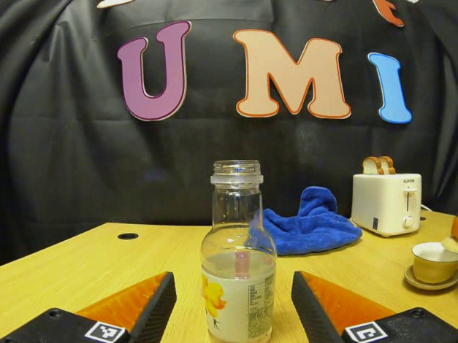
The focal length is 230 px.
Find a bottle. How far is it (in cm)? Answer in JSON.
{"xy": [238, 273], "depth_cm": 14.4}
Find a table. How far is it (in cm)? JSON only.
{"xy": [60, 273], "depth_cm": 27.5}
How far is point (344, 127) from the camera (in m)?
0.615
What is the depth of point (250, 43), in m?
0.580
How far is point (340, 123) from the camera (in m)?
0.614
